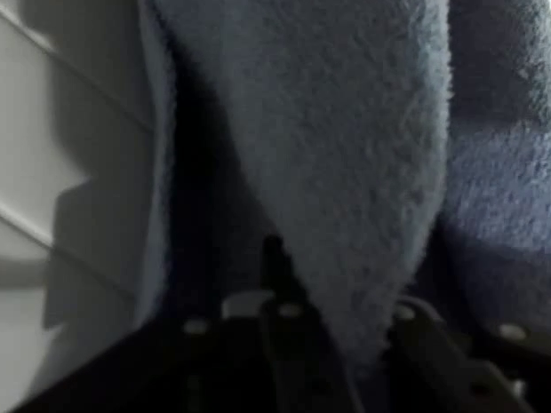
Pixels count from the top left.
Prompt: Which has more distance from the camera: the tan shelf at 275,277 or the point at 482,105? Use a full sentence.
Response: I'd need a view that shows the tan shelf, and this one doesn't.

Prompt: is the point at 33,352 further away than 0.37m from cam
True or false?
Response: false

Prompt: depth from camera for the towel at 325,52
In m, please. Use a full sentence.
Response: The depth of the towel at 325,52 is 0.149m.

